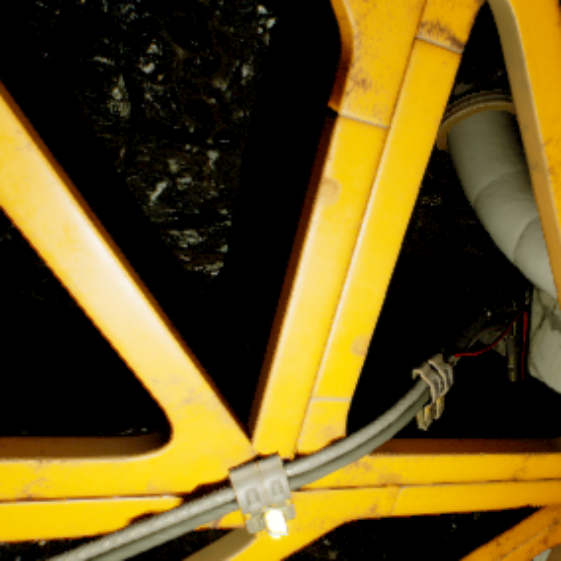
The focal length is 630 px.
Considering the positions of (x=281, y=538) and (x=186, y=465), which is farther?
(x=281, y=538)

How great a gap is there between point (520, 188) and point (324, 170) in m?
1.88

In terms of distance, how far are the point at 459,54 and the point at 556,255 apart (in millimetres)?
1134

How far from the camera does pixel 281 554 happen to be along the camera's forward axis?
3.13 meters

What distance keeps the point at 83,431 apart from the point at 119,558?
1.81 m

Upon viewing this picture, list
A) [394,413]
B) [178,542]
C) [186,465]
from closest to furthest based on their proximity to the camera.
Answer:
[186,465], [394,413], [178,542]

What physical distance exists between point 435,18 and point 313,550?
13.0 feet

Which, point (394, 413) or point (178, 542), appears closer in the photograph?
point (394, 413)

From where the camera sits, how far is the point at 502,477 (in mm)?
3315

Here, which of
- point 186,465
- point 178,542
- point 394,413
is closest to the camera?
point 186,465

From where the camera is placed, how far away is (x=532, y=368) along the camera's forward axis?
4.72 m

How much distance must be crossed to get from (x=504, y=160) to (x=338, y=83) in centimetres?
194

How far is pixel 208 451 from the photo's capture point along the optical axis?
276cm

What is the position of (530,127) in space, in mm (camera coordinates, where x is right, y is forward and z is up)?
(1052, 2538, 644)

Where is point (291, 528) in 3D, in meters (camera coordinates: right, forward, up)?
(0.07, 3.07, -1.21)

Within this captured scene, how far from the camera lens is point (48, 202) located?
2.21 meters

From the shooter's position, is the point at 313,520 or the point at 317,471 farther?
the point at 313,520

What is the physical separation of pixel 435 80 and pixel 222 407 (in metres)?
1.55

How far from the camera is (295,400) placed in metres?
2.76

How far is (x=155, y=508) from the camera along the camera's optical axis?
282cm

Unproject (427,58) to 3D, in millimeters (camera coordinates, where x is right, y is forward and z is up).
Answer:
(540, 2264, 798)

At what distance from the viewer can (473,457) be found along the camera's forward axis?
3.19 m

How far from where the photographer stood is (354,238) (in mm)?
2502
